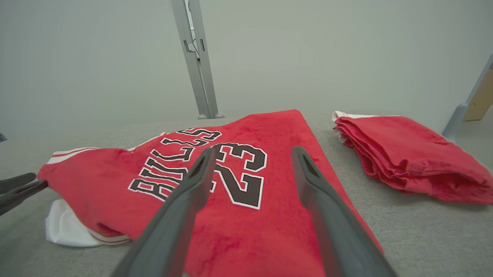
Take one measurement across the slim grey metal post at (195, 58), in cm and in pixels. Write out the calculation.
Actual span ≈ 7.9 cm
Endpoints: (185, 61), (208, 56)
Span in pixels = √((208 - 185)² + (61 - 56)²) = 24 px
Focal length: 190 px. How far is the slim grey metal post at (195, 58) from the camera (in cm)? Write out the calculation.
Depth = focal length · actual span / span in pixels = 190 · 7.9 / 24 = 62.5 cm
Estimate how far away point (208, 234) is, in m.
0.189
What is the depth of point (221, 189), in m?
0.226
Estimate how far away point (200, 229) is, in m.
0.194
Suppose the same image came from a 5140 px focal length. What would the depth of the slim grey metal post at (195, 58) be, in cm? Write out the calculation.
Depth = focal length · actual span / span in pixels = 5140 · 7.9 / 24 = 1691.9 cm
